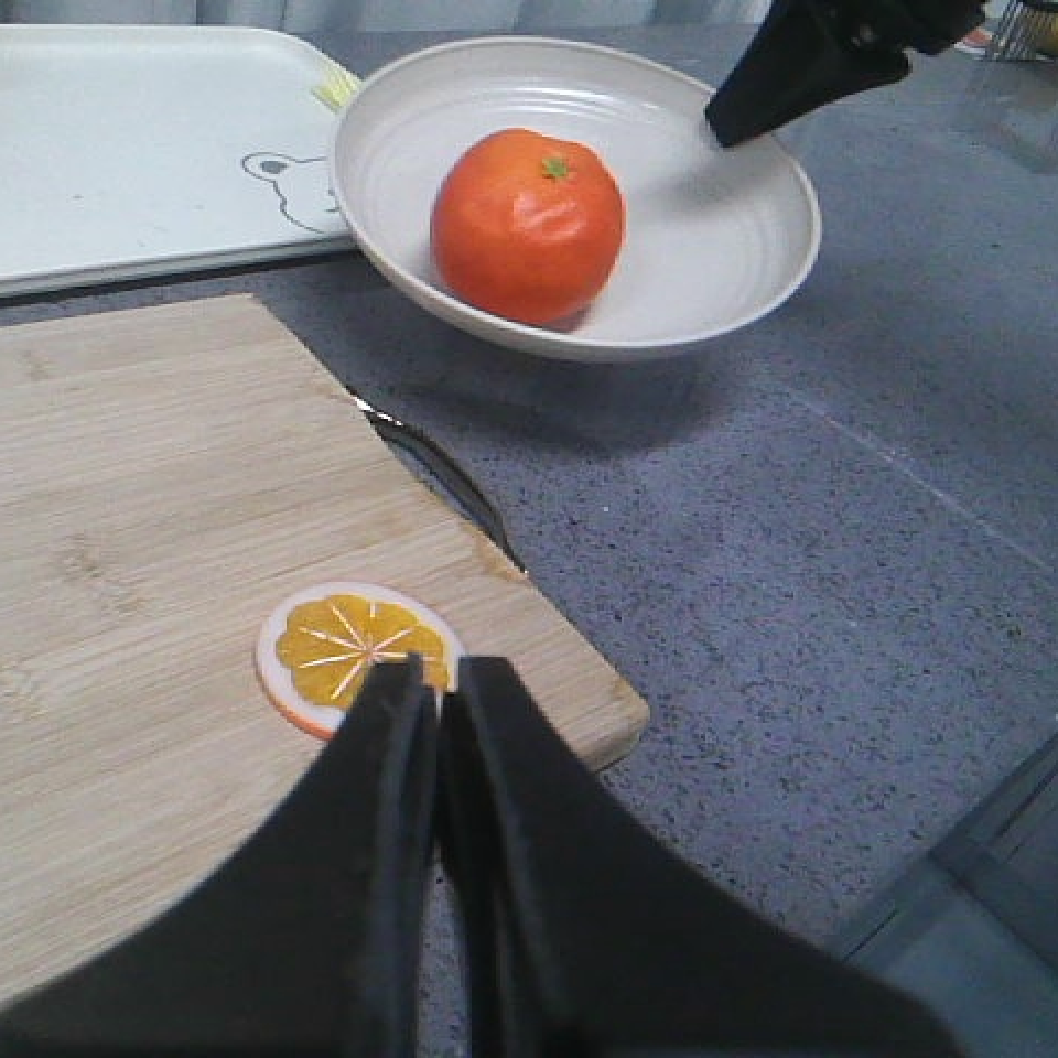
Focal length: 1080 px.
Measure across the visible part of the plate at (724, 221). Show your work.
Physical span ≈ 19.4 cm
Edge pixels: (332, 153), (816, 249)
Span in pixels = sqrt((816 - 332)^2 + (249 - 153)^2) = 493 px
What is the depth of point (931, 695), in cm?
35.8
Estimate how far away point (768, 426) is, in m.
0.475
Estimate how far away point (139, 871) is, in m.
0.244
